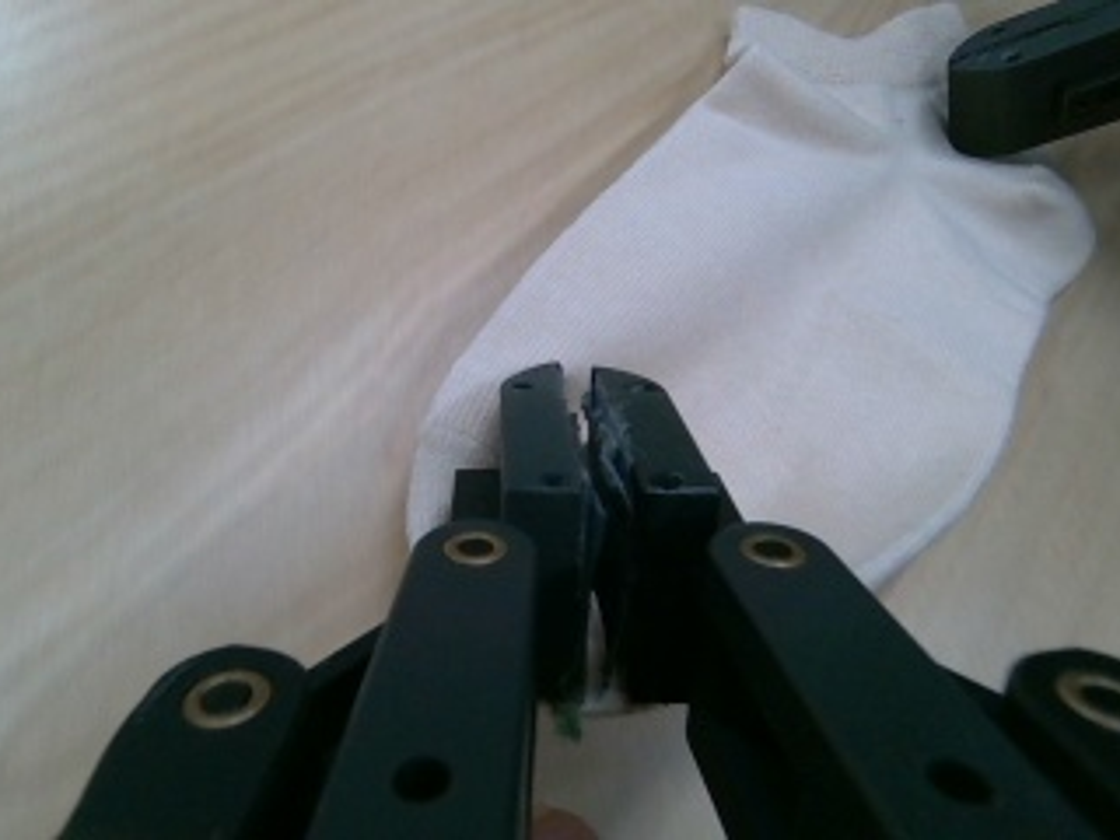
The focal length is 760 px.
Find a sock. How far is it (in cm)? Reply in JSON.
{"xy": [813, 267], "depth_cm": 14.0}
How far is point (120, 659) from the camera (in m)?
0.089
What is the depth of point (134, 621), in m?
0.091
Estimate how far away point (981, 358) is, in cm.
14.1
